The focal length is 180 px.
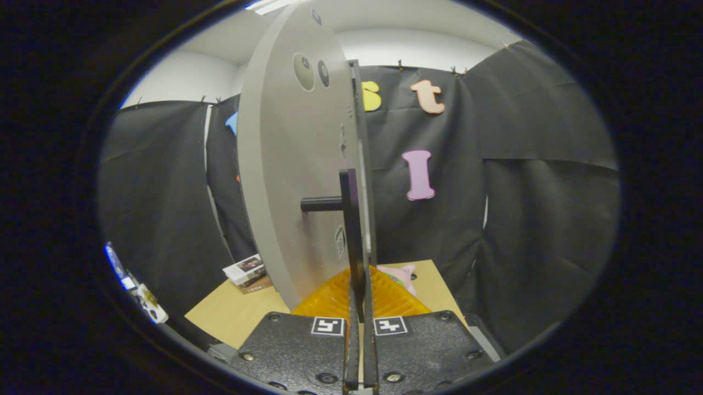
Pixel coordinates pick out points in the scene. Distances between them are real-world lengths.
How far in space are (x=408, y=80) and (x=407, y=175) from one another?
71.2 centimetres

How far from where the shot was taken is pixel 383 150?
92.0 centimetres

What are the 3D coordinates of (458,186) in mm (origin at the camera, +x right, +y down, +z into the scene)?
(575, -83, 882)

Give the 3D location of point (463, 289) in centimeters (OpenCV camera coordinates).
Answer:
(79.6, 77.6, 95.6)

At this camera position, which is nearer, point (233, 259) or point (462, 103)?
point (462, 103)

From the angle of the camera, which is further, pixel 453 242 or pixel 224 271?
pixel 453 242

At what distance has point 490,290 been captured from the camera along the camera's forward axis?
2.309 ft

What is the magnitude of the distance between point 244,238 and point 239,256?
0.688 ft

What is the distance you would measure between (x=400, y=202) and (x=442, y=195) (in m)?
0.250

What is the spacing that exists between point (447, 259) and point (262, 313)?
3.595ft

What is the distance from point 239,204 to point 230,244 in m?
0.381

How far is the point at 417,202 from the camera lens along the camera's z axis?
0.936 meters

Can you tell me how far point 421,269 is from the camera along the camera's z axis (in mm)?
813

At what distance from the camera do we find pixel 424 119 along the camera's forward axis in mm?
856

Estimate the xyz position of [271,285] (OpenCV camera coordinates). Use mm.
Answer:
(-441, 508, 726)

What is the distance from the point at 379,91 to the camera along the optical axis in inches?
33.98

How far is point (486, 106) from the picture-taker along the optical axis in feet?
2.044

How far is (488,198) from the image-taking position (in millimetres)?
817

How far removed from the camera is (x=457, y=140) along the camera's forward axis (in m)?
0.841

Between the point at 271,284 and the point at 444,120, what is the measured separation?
54.80 inches
